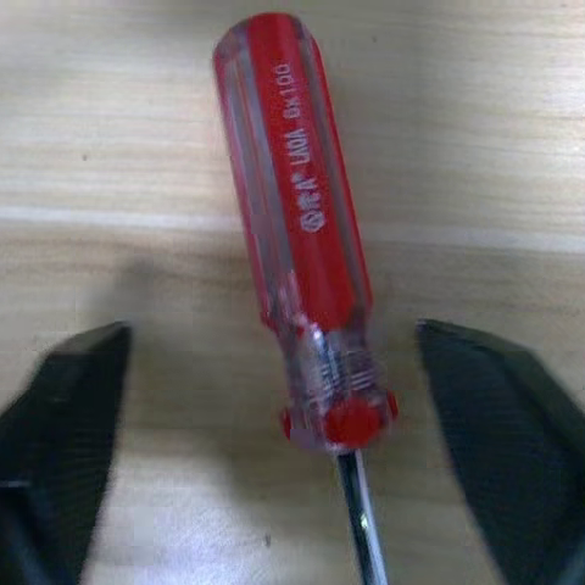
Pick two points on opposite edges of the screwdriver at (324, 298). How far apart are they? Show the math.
Real size ≈ 2.2 cm
Endpoints: (261, 312), (369, 289)
Size in pixels = sqrt((369 - 261)^2 + (312 - 289)^2) = 110 px
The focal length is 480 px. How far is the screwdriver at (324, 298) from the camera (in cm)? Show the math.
Distance = focal length * real size / size in pixels = 480 * 2.2 / 110 = 9.6 cm
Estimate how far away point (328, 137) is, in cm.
10.0
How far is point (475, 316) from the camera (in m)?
0.11
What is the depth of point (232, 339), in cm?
10.7
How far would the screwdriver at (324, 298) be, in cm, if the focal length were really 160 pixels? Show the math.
Distance = focal length * real size / size in pixels = 160 * 2.2 / 110 = 3.2 cm
